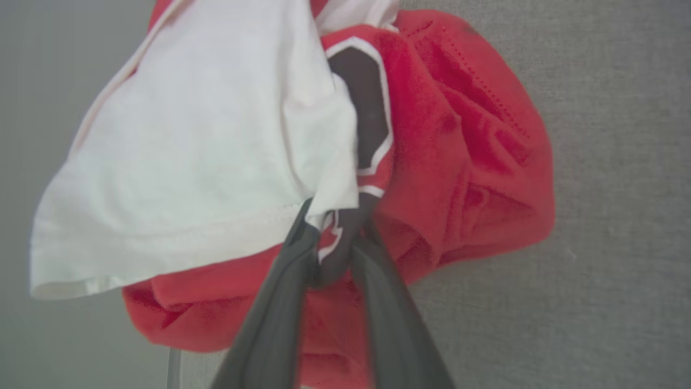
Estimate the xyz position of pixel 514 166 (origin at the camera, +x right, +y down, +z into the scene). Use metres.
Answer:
(0.061, -0.008, 0.094)

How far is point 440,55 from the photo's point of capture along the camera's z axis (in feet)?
0.373

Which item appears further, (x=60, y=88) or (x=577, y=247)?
(x=60, y=88)

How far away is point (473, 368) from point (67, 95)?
0.500 meters

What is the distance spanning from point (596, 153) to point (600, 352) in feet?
0.257

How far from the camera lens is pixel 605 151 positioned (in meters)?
0.102

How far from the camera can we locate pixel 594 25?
0.111 metres

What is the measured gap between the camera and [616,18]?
108mm

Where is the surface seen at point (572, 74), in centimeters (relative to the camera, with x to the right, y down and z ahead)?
(10.0, -4.9, 11.1)

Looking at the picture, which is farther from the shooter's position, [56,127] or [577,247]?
[56,127]

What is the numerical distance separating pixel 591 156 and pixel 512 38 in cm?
6.5

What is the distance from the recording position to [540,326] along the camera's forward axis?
103mm

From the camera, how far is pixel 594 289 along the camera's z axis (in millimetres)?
98

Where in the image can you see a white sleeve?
(189, 135)

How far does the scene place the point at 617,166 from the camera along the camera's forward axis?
0.328 ft

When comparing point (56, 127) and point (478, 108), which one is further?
point (56, 127)

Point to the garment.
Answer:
(459, 135)

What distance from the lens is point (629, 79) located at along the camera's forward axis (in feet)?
0.336

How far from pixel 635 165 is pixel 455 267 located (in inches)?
3.22
